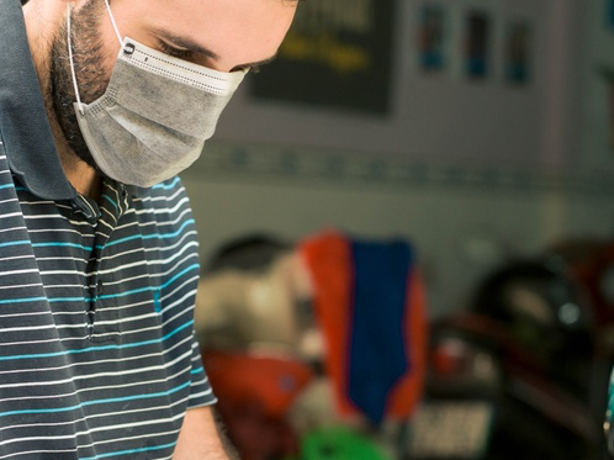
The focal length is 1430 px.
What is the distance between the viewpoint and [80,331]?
133 centimetres

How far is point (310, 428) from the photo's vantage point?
4.11m

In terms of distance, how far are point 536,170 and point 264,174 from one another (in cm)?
210

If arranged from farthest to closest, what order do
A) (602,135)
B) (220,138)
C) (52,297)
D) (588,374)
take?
(602,135) → (588,374) → (220,138) → (52,297)

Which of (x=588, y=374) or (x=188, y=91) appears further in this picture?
(x=588, y=374)

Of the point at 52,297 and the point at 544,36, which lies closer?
the point at 52,297

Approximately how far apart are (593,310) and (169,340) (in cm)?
445

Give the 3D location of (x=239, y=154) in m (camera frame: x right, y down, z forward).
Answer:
(-0.22, -0.25, 4.75)

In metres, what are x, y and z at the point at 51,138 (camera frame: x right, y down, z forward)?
(-0.23, -0.08, 1.29)

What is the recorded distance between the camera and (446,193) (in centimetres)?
592

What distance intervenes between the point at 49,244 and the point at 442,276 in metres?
4.62

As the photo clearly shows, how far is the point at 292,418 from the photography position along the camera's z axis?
4085 mm

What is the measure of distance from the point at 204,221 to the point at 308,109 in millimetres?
738

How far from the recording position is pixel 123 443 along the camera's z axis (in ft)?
4.55

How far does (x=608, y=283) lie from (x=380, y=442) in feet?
11.3

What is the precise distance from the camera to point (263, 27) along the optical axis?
1.31 metres

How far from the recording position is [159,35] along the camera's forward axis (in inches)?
51.9

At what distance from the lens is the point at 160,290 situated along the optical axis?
5.00 feet

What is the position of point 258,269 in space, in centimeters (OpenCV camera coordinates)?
(-14, 11, 409)

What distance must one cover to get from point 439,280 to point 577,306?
0.57 metres

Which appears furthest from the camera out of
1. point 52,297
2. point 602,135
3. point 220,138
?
point 602,135

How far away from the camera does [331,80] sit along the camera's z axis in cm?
520

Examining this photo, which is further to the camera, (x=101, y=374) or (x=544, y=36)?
(x=544, y=36)
